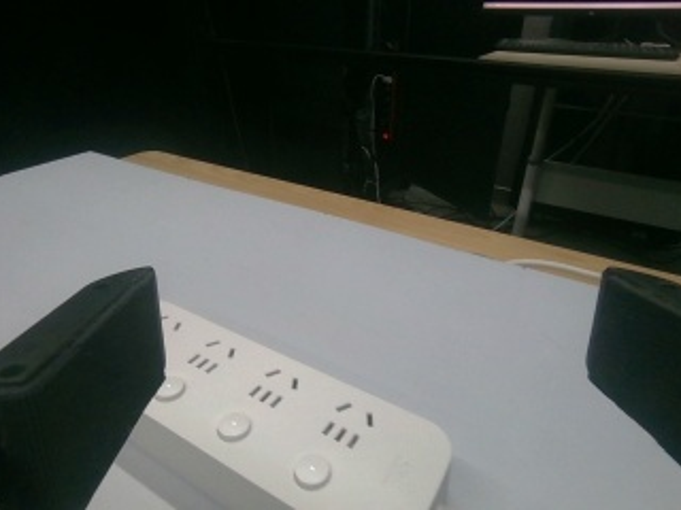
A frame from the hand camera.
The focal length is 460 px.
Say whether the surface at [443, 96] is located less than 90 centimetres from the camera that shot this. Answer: nope
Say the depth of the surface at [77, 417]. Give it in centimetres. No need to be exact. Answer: 6 centimetres from the camera.
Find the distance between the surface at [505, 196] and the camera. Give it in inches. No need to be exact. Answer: Depth: 76 inches.
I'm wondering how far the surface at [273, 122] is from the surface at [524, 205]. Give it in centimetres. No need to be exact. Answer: Close to 97 centimetres.
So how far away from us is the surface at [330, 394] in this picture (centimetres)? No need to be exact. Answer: Estimated at 23 centimetres.
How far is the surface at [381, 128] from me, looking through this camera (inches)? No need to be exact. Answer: I'd say 84 inches.
